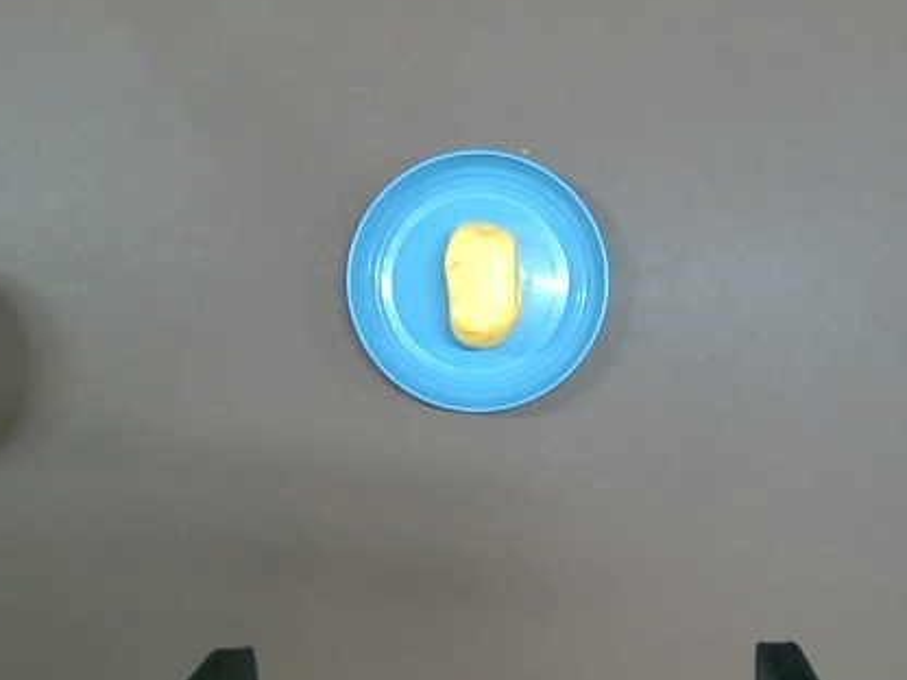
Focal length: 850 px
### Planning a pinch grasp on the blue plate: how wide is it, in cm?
Around 19.6cm

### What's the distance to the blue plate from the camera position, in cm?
Around 65.1cm

